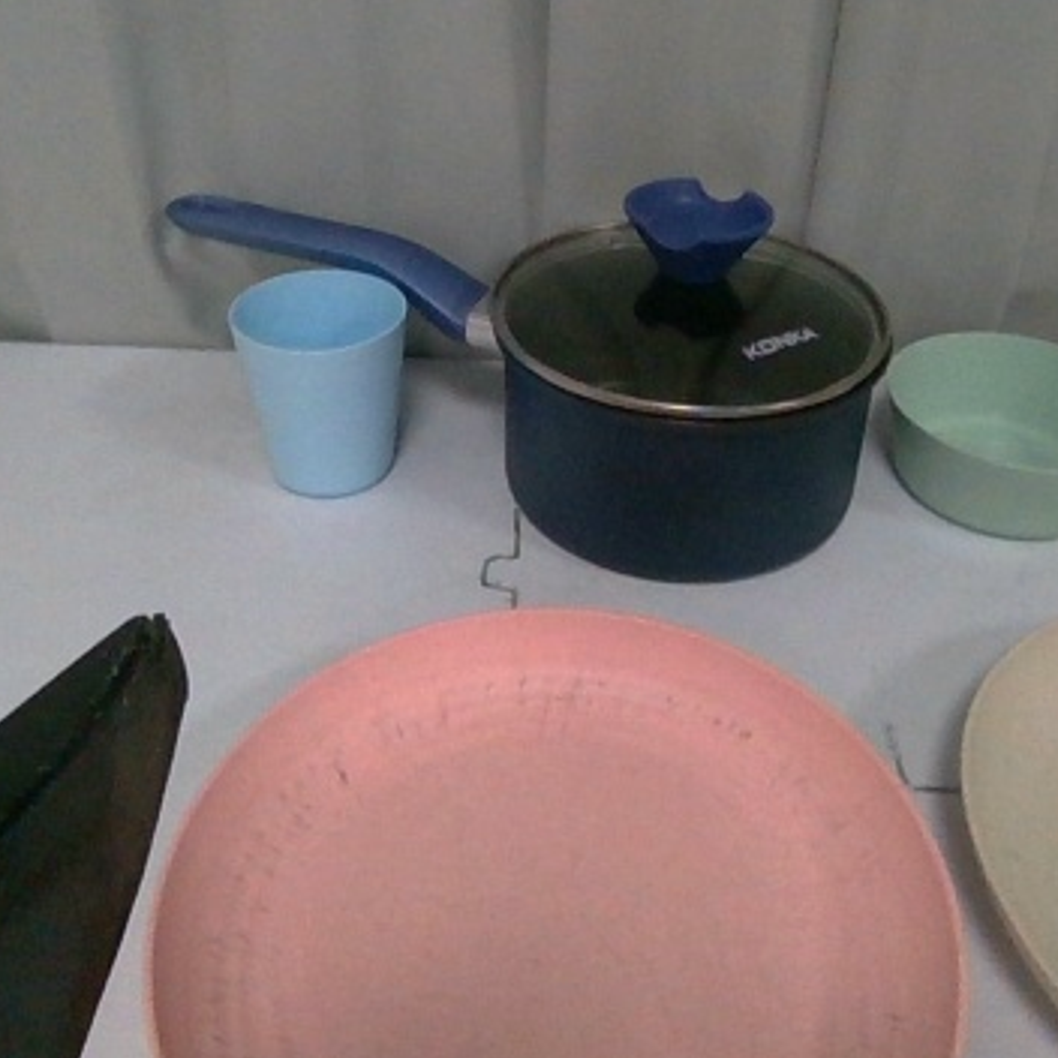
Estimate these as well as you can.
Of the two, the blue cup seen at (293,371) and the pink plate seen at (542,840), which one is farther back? The blue cup
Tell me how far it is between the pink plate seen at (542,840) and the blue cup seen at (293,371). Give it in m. 0.217 meters
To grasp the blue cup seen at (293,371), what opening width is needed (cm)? 6.7 centimeters
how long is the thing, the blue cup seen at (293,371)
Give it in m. 0.102 meters
